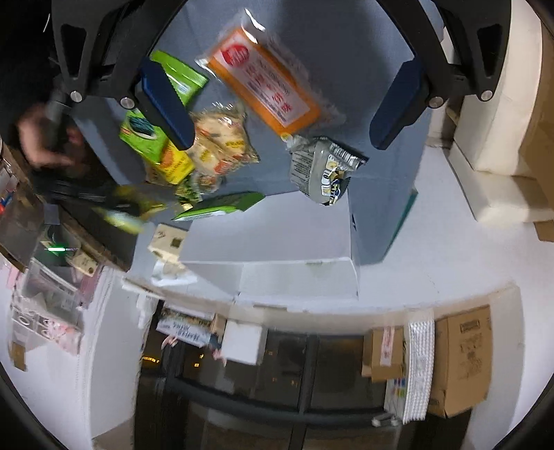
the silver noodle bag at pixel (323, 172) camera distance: 22.7 cm
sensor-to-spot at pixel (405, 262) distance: 48.6 cm
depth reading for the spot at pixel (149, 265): 63.3 cm
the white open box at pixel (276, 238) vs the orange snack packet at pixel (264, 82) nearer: the orange snack packet
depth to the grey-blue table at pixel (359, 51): 15.5 cm
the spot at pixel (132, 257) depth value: 66.9 cm
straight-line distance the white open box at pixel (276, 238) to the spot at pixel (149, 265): 59.7 cm
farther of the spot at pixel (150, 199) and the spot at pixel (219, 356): the spot at pixel (219, 356)
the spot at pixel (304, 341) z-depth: 89.5 cm
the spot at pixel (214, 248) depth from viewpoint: 31.3 cm
